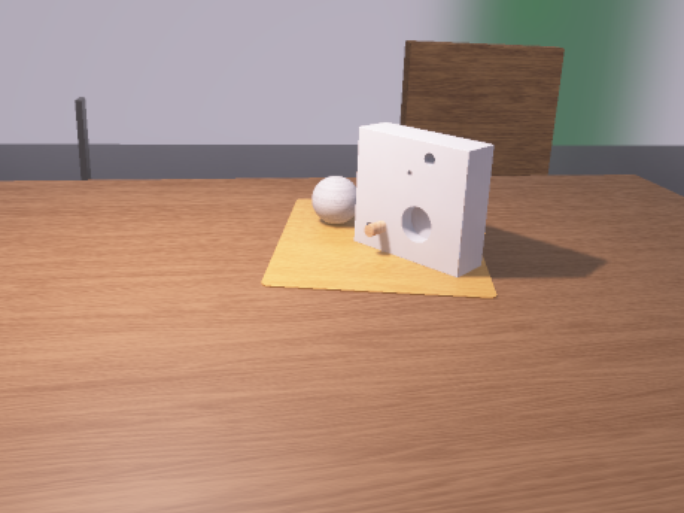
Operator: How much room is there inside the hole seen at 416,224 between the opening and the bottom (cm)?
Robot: about 2.0 cm
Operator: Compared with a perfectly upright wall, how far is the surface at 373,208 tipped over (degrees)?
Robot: about 0°
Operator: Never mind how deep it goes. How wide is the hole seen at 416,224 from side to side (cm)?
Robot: about 4.6 cm
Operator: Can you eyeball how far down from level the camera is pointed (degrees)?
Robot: about 22°
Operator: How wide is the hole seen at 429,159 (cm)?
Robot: about 1.6 cm
